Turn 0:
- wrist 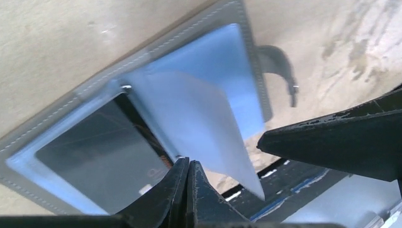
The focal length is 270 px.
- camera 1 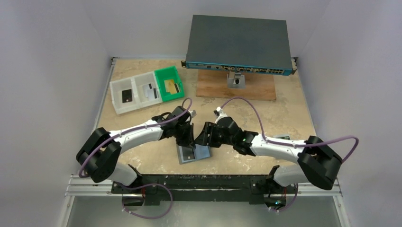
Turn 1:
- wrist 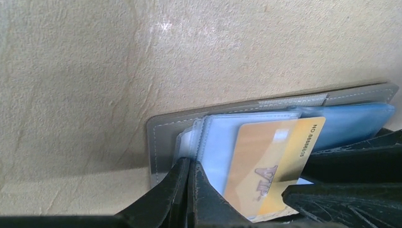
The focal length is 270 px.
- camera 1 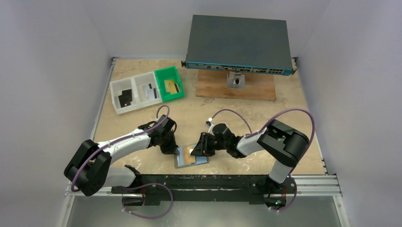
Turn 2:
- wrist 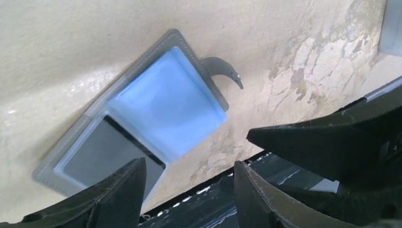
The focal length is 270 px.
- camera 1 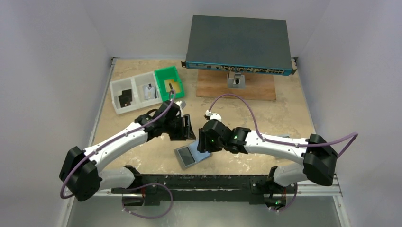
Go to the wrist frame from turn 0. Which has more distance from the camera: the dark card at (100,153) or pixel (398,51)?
pixel (398,51)
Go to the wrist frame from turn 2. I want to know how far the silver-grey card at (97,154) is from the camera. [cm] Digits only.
22.2
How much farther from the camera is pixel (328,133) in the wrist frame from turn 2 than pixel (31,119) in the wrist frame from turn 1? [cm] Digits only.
6.7
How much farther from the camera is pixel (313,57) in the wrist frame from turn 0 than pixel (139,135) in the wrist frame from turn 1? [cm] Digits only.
9.2
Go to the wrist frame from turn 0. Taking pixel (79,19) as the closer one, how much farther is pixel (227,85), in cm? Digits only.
4.6
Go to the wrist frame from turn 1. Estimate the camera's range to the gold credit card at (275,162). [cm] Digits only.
16.3
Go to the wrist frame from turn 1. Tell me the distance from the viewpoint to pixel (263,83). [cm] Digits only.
13.6
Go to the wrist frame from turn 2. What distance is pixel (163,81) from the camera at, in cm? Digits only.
22.7
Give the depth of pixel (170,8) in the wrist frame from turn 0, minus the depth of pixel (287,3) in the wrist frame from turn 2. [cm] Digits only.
-14.3
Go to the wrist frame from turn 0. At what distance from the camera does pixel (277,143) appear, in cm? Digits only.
12.6
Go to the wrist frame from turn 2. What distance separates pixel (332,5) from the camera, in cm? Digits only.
32.4
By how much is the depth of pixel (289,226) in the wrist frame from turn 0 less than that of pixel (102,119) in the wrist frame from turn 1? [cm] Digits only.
8.3
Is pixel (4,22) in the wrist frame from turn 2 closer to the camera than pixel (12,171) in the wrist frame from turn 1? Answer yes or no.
No
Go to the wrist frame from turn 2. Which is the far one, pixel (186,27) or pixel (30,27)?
pixel (186,27)
